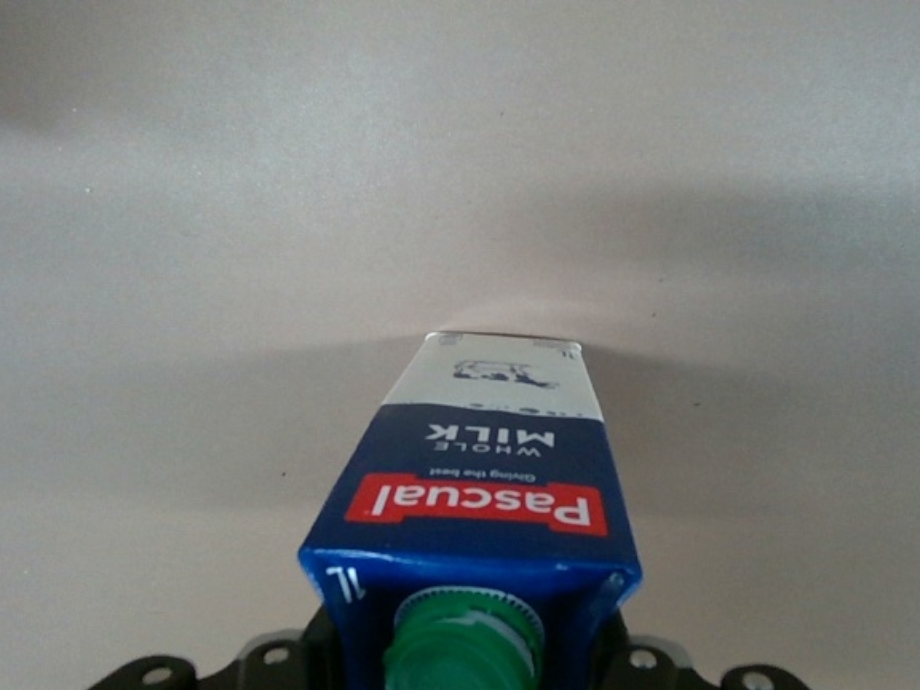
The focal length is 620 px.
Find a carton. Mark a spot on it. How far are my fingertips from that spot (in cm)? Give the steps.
Where the fingertips would meet: at (475, 624), depth ≈ 16.4 cm
Carton: at (468, 555), depth ≈ 12.6 cm
Ahead = object depth − fingertip depth = 12.6 − 16.4 = -3.8 cm
Right of the fingertips ≈ 0.1 cm
Down from the fingertips ≈ -2.9 cm
Distance = √(ahead² + right² + down²) = √((-3.8)² + 0.1² + (-2.9)²) = 4.8 cm
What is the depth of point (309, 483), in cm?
33.2
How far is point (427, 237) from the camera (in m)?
0.289
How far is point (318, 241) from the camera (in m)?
0.291
